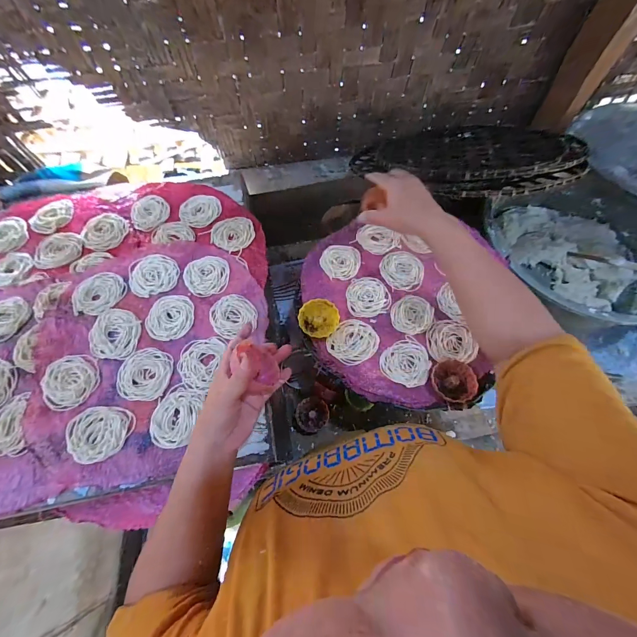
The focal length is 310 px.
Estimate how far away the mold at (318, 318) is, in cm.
47.8
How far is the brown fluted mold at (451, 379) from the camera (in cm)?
43.4
